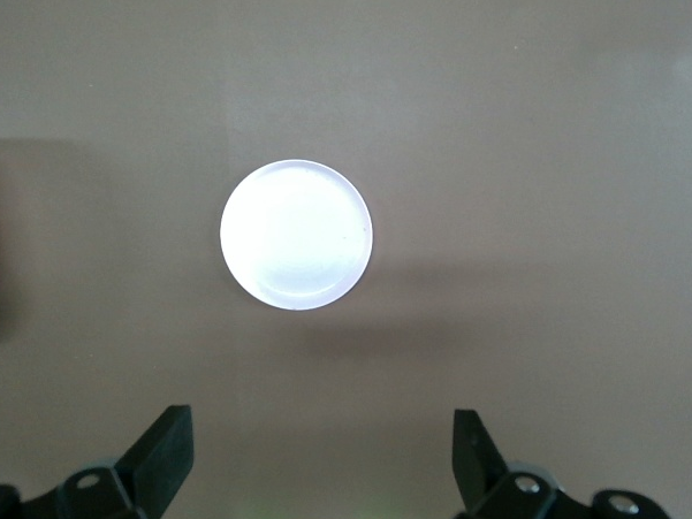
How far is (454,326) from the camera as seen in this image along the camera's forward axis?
1.919 ft

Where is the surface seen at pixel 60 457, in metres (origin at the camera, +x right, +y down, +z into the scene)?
(-0.396, 0.275, 0.624)

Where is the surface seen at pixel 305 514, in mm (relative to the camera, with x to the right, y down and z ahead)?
(-58, 367, 637)

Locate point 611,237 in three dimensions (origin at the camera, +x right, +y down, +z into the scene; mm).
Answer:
(343, -28, 562)

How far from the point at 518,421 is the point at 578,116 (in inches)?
16.12

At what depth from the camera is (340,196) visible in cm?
55.2

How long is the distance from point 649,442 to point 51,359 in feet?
2.73

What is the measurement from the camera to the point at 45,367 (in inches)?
23.62

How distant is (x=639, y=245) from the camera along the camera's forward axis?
0.56 metres

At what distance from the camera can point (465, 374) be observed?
597 millimetres

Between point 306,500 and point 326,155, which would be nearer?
point 326,155

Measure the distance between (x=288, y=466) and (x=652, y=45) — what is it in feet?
2.34

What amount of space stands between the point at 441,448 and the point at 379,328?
0.20m

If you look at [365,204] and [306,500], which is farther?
[306,500]

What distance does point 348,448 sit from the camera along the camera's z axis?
0.62 meters

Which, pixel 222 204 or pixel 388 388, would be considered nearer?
pixel 222 204

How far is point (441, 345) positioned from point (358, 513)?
0.908 feet

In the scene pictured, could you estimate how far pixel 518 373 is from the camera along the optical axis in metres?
0.60

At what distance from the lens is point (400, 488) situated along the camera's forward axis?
628 mm

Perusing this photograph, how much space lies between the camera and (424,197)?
555 millimetres

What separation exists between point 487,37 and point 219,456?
0.65 m
